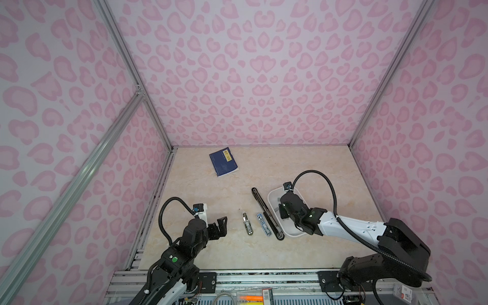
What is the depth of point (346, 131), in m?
1.189
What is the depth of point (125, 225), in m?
0.854
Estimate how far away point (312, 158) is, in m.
1.174
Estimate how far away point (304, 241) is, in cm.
85.4
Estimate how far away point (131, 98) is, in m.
0.890
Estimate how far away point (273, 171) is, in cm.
110.7
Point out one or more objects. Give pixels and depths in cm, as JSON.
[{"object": "aluminium diagonal frame bar", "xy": [90, 166], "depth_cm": 63.1}, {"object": "aluminium base rail", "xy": [427, 295], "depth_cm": 72.2}]
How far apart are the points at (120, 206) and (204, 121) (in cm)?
60.2
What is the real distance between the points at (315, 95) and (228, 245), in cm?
85.7
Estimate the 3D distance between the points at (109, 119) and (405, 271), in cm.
106.6
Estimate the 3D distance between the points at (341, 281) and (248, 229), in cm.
40.6
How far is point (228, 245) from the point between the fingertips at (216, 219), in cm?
14.0
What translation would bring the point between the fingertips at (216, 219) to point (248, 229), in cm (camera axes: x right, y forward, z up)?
13.7, 6.8, -6.7
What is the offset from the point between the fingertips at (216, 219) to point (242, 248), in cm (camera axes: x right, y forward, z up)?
10.9, 2.8, -13.8
